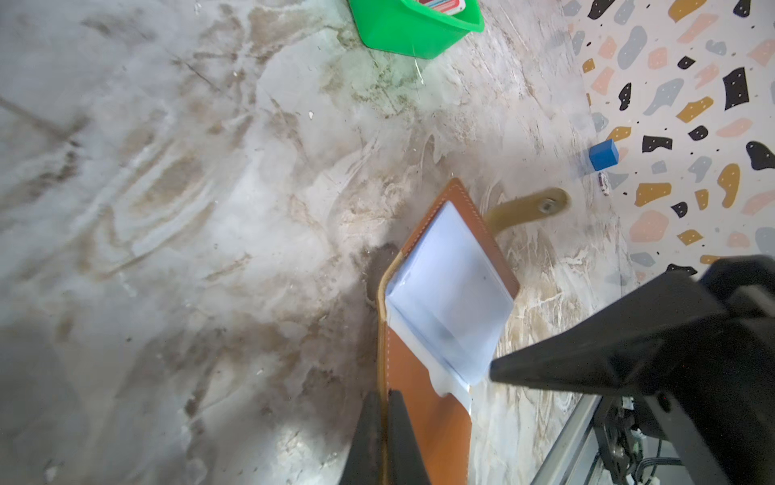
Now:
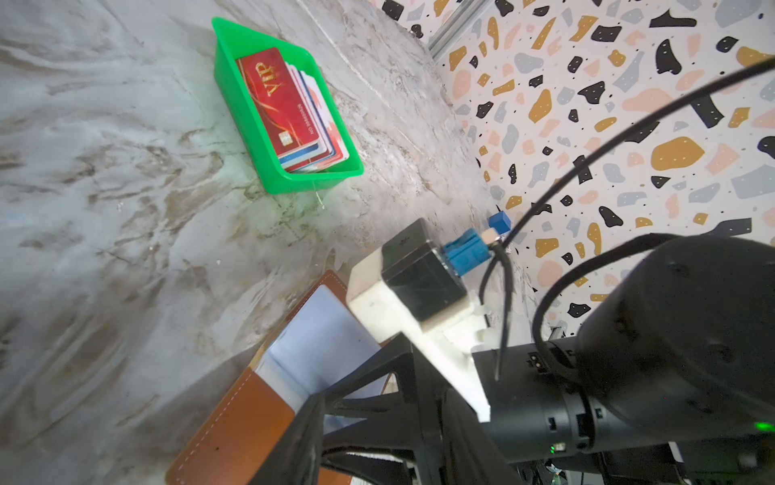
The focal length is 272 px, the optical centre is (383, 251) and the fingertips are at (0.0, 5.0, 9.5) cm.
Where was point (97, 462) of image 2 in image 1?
[186, 315]
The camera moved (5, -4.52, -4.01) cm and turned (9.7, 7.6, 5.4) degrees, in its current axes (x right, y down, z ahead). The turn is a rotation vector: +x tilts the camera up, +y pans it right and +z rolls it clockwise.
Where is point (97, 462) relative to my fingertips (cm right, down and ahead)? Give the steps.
Same point in image 1: (186, 315)
Lens distortion: small, but non-square pixels can throw off triangulation
Depth ≈ 12.4 cm
Right of the camera ≈ -13.1 cm
Down from the camera ≈ 9.0 cm
From the fingertips = (right, down, depth) - fingertips = (-13.1, 9.0, 12.4) - (0.0, 5.0, 9.5) = (-13.1, 4.0, 2.9) cm
Between the fingers? no
